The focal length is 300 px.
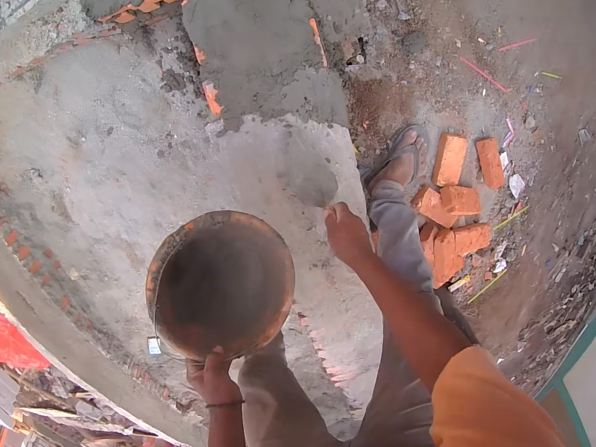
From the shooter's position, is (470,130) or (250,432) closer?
(250,432)

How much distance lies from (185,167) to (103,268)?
1.900ft

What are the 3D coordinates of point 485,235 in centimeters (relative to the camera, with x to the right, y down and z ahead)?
(64.6, 3.3, 86.3)

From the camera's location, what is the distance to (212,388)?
0.375 meters

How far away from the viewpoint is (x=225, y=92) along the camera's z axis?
0.525 metres

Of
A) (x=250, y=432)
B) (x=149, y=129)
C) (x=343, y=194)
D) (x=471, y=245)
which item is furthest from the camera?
(x=471, y=245)

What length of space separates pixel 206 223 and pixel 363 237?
0.870 ft

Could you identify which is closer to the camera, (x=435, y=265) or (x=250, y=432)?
(x=250, y=432)

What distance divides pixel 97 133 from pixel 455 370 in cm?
103.8

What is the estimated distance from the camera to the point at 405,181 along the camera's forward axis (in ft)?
2.494

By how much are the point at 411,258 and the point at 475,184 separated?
1.543 ft

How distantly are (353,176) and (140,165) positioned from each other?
0.639 meters

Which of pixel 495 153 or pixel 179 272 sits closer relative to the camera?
pixel 179 272

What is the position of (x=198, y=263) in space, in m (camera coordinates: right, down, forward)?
(-0.194, 0.077, 0.546)

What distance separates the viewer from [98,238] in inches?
35.67

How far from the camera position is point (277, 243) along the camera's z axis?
0.510 m

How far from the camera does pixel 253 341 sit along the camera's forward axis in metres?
0.483

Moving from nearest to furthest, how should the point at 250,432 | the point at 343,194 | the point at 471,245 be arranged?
the point at 250,432 → the point at 343,194 → the point at 471,245

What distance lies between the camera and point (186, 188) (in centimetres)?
86.2

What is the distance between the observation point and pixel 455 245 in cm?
85.3

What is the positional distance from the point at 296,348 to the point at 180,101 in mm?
1172

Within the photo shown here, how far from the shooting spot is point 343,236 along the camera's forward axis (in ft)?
1.632

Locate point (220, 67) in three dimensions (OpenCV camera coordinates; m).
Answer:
(-0.146, -0.304, 0.498)
